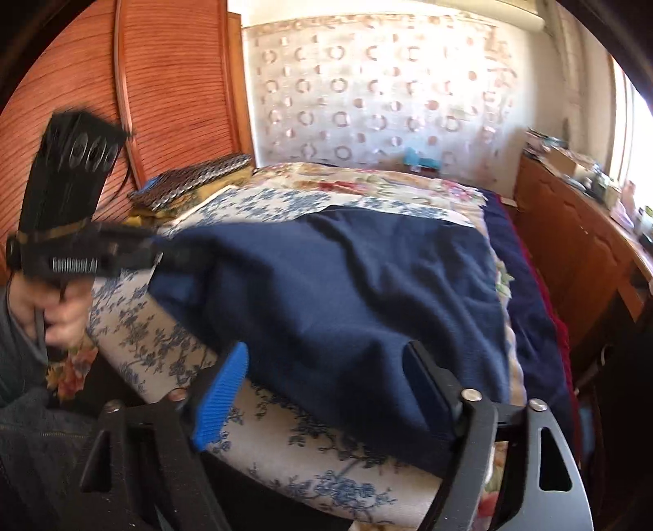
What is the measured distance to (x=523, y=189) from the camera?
1.44m

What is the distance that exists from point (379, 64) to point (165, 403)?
222.1 centimetres

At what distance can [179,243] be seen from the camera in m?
0.16

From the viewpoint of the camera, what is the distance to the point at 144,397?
0.16 meters

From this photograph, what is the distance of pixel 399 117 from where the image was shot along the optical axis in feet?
5.44

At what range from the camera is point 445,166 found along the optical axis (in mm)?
1752

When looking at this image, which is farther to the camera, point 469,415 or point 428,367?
point 428,367

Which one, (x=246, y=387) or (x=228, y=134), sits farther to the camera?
(x=228, y=134)

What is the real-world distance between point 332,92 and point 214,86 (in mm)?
1093

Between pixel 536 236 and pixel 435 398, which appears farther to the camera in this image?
pixel 536 236

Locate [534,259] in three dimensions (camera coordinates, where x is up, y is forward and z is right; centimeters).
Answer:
(13.0, 126.8, 140.9)

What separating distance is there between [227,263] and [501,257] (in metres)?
0.89

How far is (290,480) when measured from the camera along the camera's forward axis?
12.8 centimetres

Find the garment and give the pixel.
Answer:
(347, 278)

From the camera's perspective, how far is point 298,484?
126 mm

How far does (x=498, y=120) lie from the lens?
4.350 feet

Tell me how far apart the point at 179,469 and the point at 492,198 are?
1565mm

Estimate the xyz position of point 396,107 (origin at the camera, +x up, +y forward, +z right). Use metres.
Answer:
(1.352, 1.611, 0.567)
